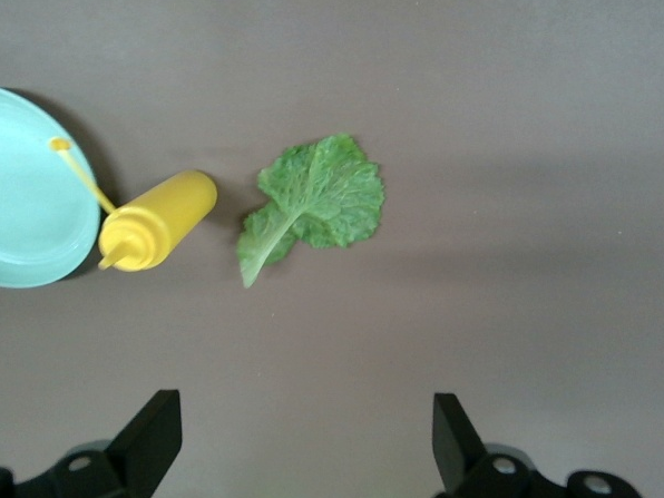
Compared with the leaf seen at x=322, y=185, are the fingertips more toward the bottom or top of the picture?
bottom
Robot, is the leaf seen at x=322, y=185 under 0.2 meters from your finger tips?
nope
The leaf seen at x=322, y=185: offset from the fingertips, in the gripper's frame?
0.003 meters to the left, then 0.088 meters up, then 0.259 meters forward
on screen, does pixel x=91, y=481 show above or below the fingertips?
below
